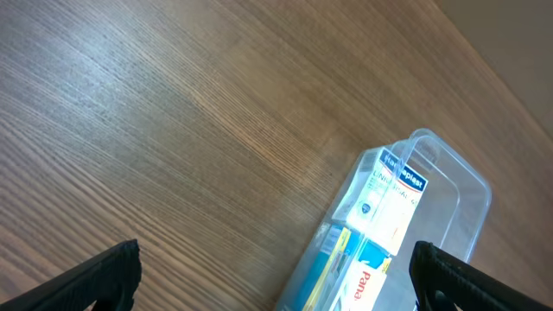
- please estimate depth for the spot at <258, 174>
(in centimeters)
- 33.0 centimeters.
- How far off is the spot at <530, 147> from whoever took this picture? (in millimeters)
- 516 millimeters.
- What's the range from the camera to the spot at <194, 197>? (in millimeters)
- 303 millimeters.
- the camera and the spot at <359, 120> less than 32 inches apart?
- Yes.
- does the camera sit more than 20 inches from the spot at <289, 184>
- No.
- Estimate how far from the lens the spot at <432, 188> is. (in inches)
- 14.5 inches.
